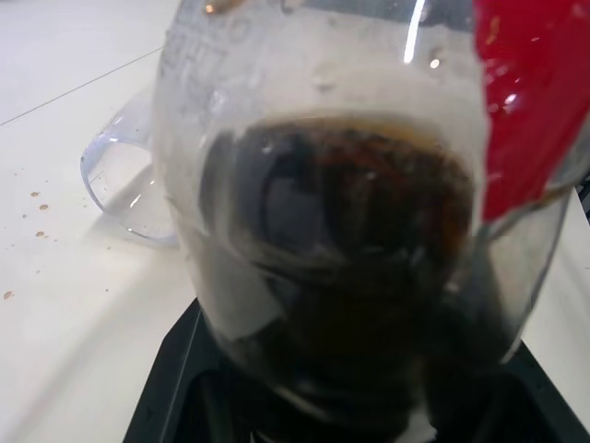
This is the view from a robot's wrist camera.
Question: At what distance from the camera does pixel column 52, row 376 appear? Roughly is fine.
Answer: 13 cm.

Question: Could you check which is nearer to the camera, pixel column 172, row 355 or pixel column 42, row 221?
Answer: Pixel column 172, row 355.

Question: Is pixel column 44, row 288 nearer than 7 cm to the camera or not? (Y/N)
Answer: N.

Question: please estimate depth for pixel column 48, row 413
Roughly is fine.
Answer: 12 cm.

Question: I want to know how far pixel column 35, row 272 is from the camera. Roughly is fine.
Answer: 16 cm.

